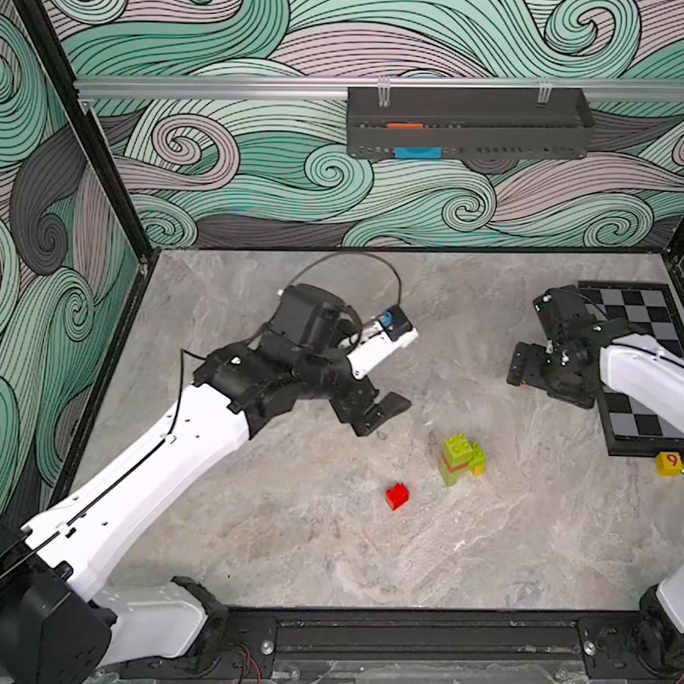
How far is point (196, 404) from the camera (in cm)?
50.3
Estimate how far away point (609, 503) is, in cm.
88.1
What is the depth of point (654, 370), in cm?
58.8
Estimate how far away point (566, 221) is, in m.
1.227
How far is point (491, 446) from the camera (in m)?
0.945
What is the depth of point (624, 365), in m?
0.624
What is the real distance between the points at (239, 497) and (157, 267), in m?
0.558
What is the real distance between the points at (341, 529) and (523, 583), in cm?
27.6
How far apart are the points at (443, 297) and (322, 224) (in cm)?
30.9
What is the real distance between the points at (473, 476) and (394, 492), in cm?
13.6
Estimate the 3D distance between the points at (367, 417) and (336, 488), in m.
0.287
